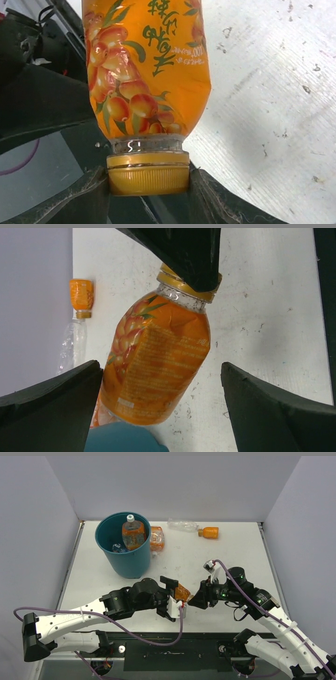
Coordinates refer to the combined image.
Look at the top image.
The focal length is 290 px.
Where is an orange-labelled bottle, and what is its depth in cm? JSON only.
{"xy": [147, 57], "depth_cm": 12.1}
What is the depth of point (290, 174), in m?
0.311
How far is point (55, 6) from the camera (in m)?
0.576
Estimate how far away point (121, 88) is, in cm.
11.9
